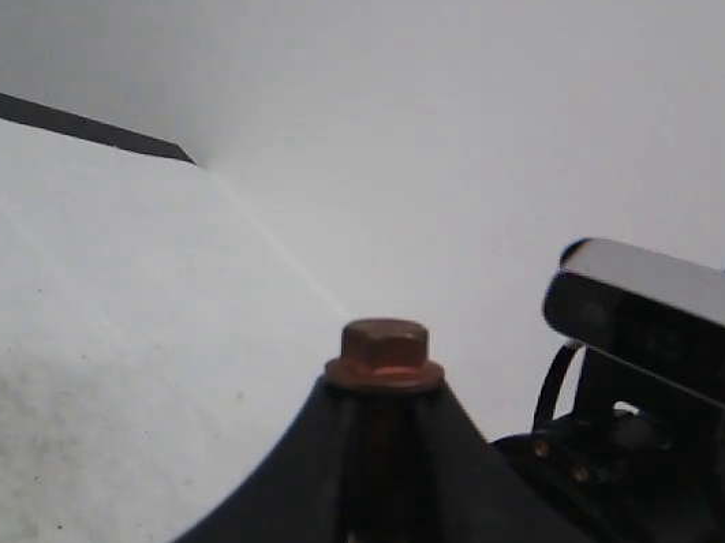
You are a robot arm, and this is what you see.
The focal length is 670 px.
From where the picture was taken, the bolt at <384, 348> is about 110 millimetres away.
The camera sees point <108, 303> at a depth of 500 millimetres.
The camera sees point <32, 74> at a depth of 951 millimetres.
The scene depth at point <657, 148> is 611 millimetres.
The actual distance between point <668, 175> and the bolt at <384, 348> is close to 580 millimetres.
Point <186, 284> appears at a camera distance of 605 millimetres.
From where the picture was taken, point <10, 452> is about 342 millimetres away.
In camera coordinates, point <668, 175> has a depth of 611 millimetres.
